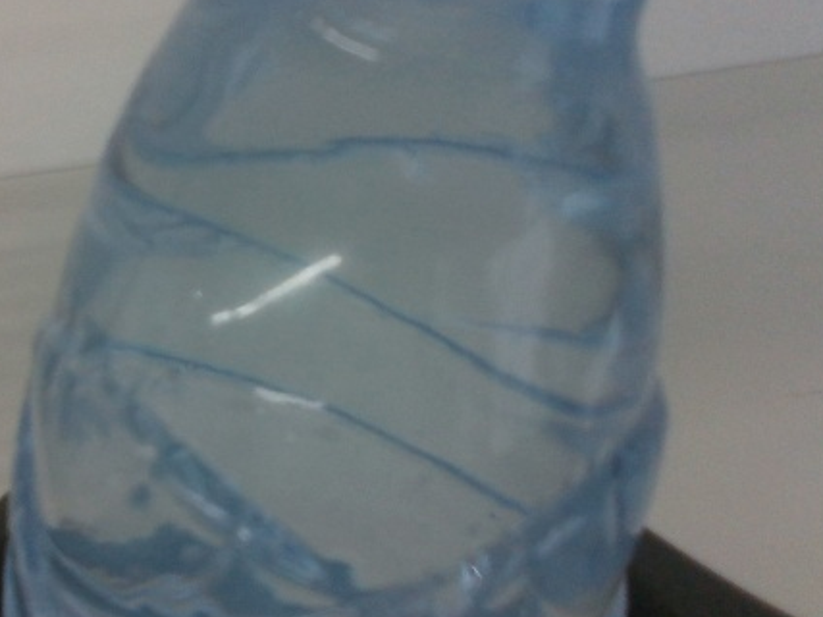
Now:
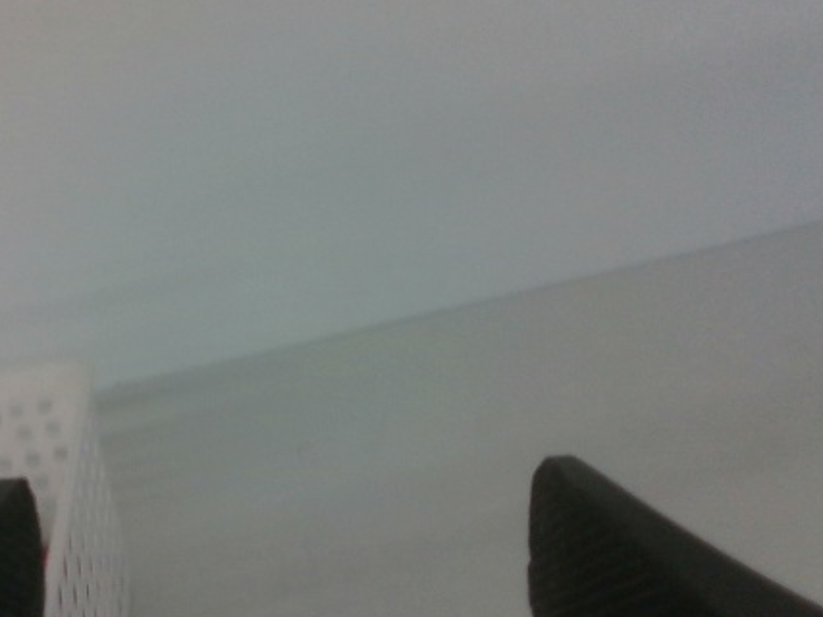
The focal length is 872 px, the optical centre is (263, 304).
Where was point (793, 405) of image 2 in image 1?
[813, 315]
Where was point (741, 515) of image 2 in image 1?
[730, 482]
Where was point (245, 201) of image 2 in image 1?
out of view
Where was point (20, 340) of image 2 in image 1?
out of view
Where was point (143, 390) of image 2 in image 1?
out of view
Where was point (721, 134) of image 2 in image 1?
out of view
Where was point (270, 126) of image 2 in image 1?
out of view
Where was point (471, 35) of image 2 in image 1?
out of view
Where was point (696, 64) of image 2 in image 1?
out of view
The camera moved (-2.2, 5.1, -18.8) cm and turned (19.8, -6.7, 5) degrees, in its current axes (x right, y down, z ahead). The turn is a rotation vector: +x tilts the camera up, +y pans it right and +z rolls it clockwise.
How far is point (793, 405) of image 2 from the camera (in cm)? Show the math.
Same point in image 1: (813, 315)
Lens distortion: small
Corrected for the turn = (813, 315) rotated by (-19.8, 6.7, -5) degrees = (1021, 583)
Parallax in x = 1021 - 793 = 228 px
Pixels from centre = 1021 - 263 = 758 px
Depth = (focal length · move right - pixels from centre · move ahead) / parallax = (872 · (-2.2) - 758 · (-18.8)) / 228 = (-1918.4 - (-14250.4)) / 228 = 12332 / 228 = 54.1 cm
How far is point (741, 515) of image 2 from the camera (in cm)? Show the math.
Same point in image 1: (730, 482)
Lens distortion: small
Corrected for the turn = (730, 482) rotated by (-19.8, 6.7, -5) degrees = (986, 807)
Parallax in y = 807 - 515 = 292 px
Pixels from centre = 807 - 304 = 503 px
Depth = (focal length · move down - pixels from centre · move ahead) / parallax = (872 · 5.1 - 503 · (-18.8)) / 292 = (4447.2 - (-9456.4)) / 292 = 13903.6 / 292 = 47.6 cm
